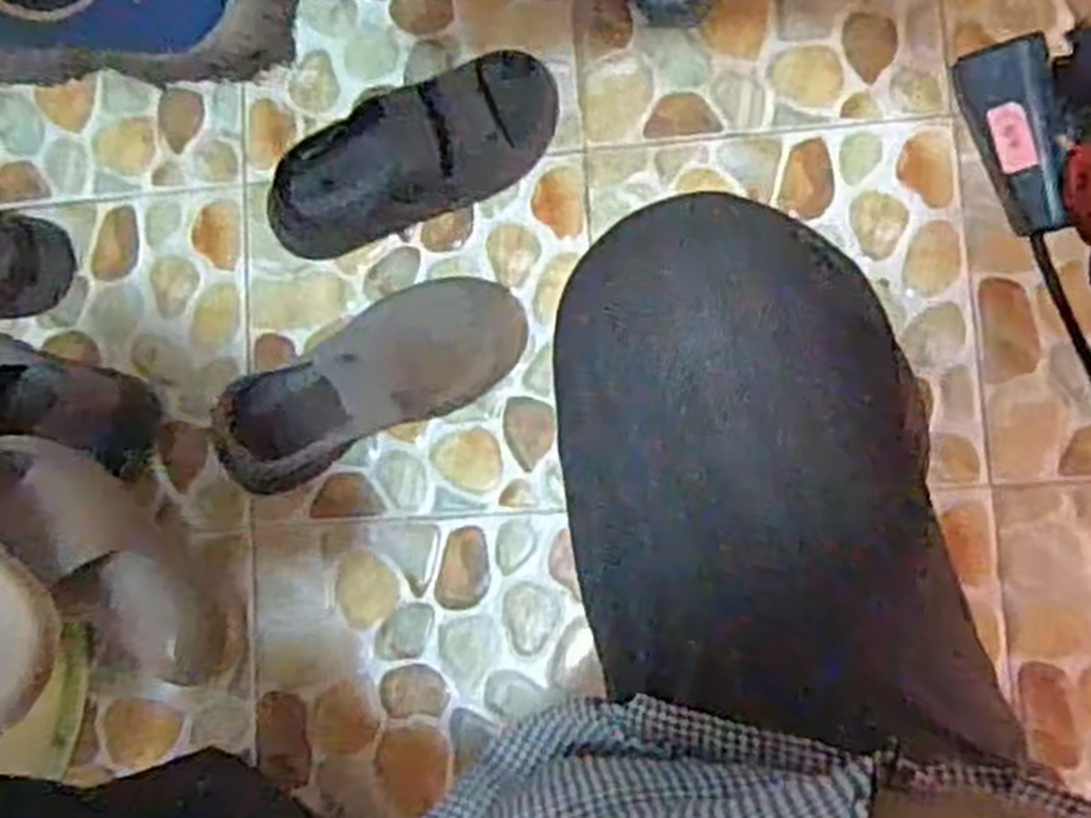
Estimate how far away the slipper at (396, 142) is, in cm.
90.2
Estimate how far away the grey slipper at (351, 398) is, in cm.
90.2
